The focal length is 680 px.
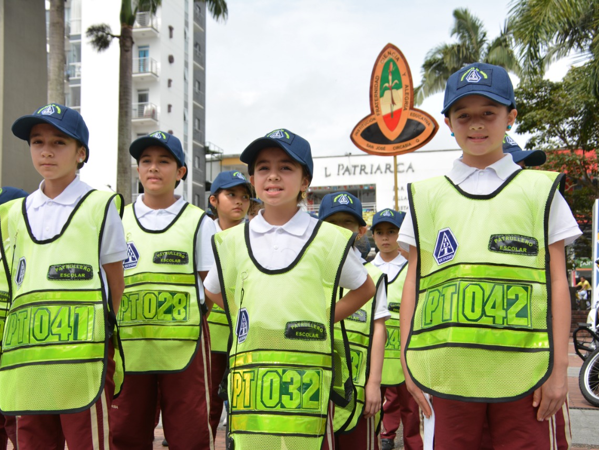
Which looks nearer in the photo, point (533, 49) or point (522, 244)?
point (522, 244)

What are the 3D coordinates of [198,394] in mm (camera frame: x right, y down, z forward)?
(-570, 957, 3812)

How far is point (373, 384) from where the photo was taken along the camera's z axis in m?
3.19

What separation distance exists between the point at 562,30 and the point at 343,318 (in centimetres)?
1233

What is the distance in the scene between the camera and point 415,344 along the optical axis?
2.64 metres

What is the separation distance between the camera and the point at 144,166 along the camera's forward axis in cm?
419

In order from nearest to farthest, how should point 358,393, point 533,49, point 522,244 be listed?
1. point 522,244
2. point 358,393
3. point 533,49

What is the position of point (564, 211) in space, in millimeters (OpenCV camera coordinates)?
(1011, -52, 2599)

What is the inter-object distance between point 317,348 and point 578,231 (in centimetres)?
110

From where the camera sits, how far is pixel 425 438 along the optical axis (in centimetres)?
270

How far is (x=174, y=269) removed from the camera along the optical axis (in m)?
3.92

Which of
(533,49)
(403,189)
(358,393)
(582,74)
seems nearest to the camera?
(358,393)

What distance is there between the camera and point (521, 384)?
2426mm

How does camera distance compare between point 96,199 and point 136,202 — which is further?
point 136,202

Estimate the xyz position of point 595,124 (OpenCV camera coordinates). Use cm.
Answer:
(768, -261, 1769)

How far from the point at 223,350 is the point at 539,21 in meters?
9.99

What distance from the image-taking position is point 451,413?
8.29ft

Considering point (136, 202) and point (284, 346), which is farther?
point (136, 202)

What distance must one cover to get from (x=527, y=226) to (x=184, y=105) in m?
42.1

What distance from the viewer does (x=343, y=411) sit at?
11.2 ft

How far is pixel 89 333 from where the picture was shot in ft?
9.77

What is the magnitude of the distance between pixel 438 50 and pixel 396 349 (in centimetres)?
2636

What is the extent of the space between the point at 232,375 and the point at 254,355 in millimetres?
146
